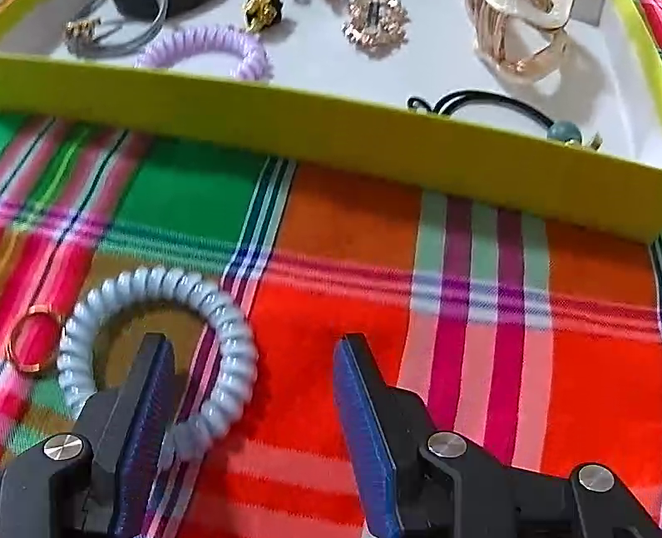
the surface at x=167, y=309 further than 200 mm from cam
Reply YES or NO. NO.
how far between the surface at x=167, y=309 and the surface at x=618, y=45 22.4 cm.
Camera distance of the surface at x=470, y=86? 18.7 cm.
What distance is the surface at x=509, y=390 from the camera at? 12.9 cm.
